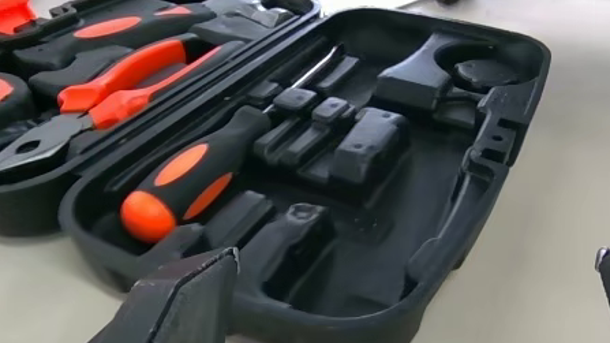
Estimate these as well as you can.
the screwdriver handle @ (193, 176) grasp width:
2 cm.
